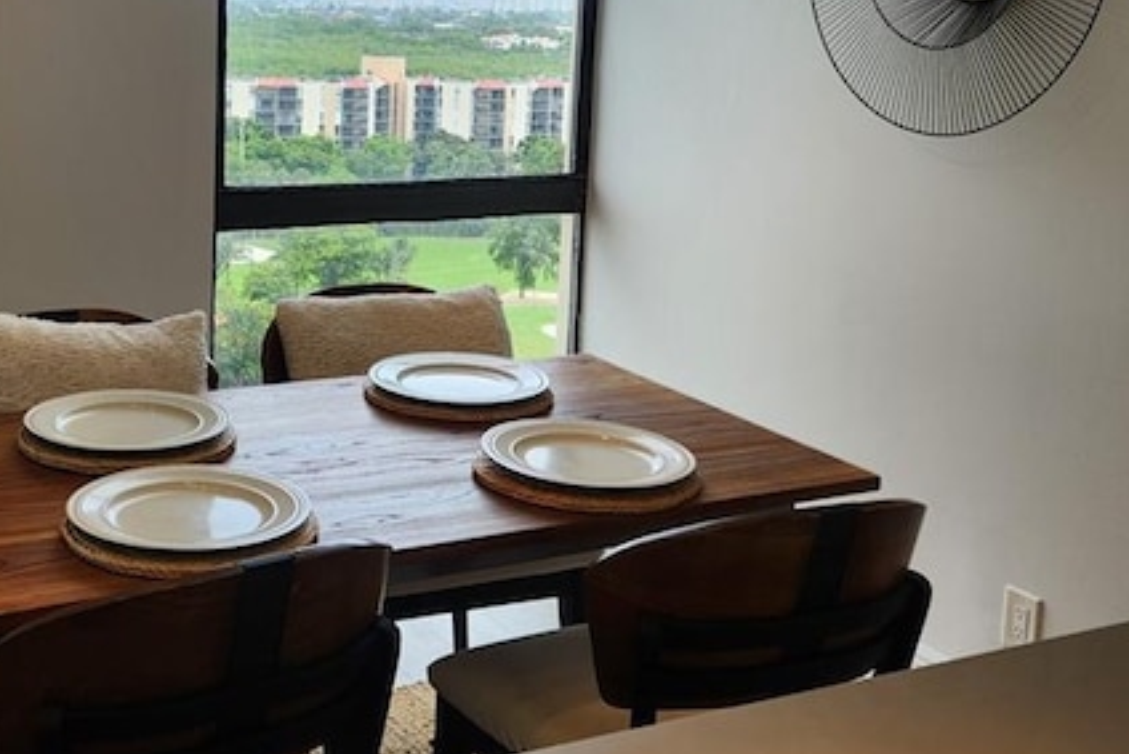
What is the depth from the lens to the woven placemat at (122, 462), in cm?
215.4
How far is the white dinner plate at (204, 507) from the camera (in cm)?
193.8
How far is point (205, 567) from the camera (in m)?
1.79
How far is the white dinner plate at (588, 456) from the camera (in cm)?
222.1
